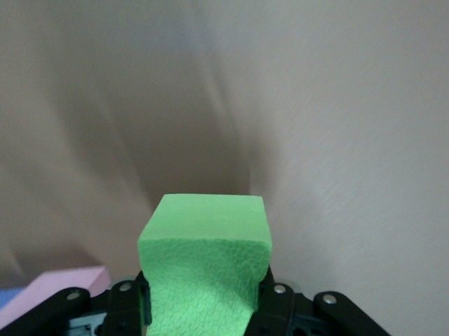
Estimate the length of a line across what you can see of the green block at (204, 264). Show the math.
Real size ≈ 5.4 cm
Endpoints: (141, 264), (268, 264)
Size in the image = 268 − 141 = 127 px
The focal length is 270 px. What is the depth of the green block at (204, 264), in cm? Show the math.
Distance = focal length × real size ÷ size in the image = 270 × 5.4 ÷ 127 = 11.5 cm
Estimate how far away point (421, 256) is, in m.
0.196
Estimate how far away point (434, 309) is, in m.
0.207
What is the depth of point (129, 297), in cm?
9.9
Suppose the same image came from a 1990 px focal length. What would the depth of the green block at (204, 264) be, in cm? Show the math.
Distance = focal length × real size ÷ size in the image = 1990 × 5.4 ÷ 127 = 84.6 cm
